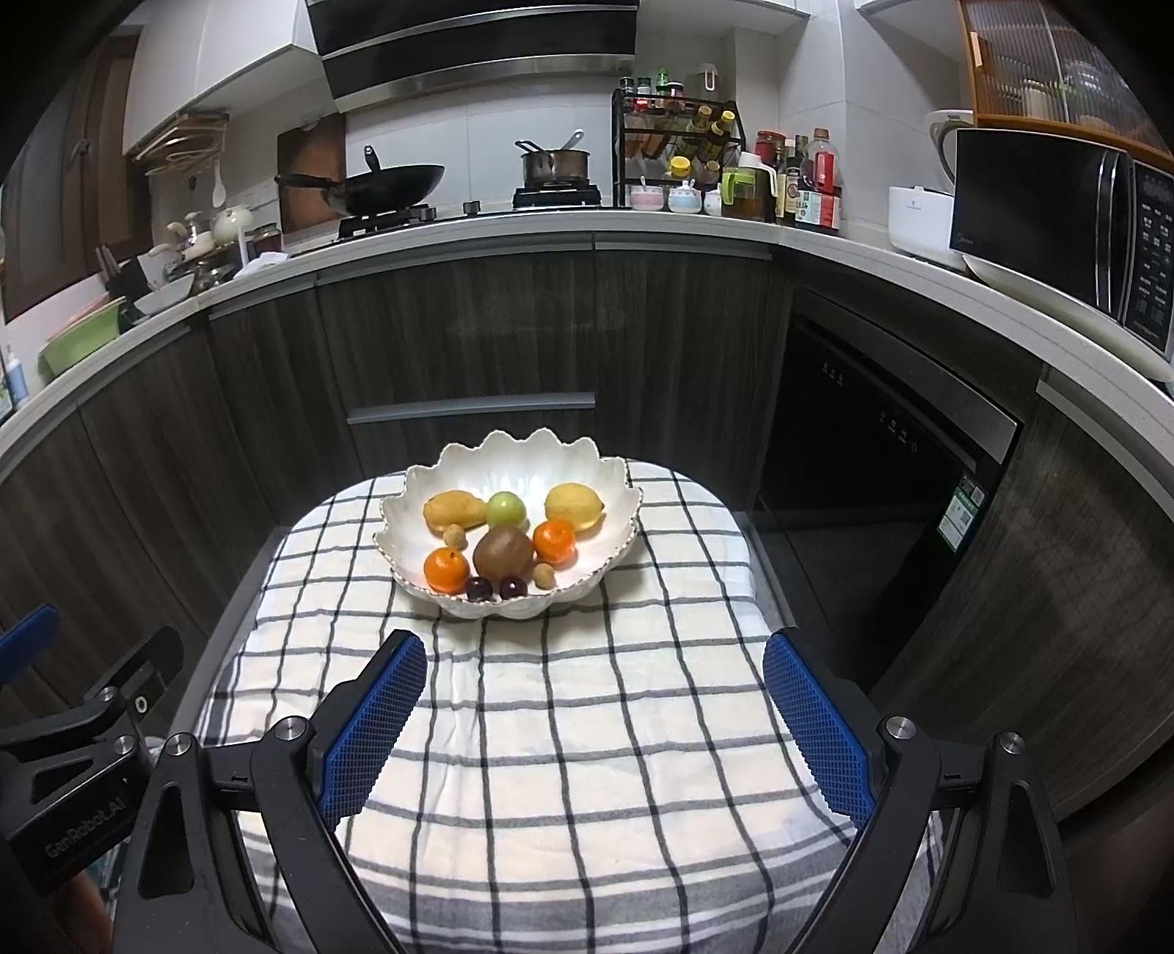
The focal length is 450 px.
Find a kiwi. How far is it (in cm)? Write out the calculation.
Position in the image: (503, 555)
Edges: (473, 562), (531, 543)
Size in the image = √((531 − 473)² + (562 − 543)²) = 61 px
Physical size ≈ 6.2 cm
Distance = focal length × physical size / size in the image = 450 × 6.2 / 61 = 45.7 cm
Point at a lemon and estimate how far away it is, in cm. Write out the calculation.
Position in the image: (577, 505)
Edges: (548, 493), (600, 517)
Size in the image = √((600 − 548)² + (517 − 493)²) = 57 px
Physical size ≈ 6.3 cm
Distance = focal length × physical size / size in the image = 450 × 6.3 / 57 = 49.7 cm
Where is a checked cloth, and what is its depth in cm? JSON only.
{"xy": [596, 776], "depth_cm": 30.3}
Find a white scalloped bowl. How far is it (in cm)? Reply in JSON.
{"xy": [532, 465], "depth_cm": 58.3}
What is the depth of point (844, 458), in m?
0.68
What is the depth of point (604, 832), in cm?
26.5
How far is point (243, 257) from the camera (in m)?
0.96
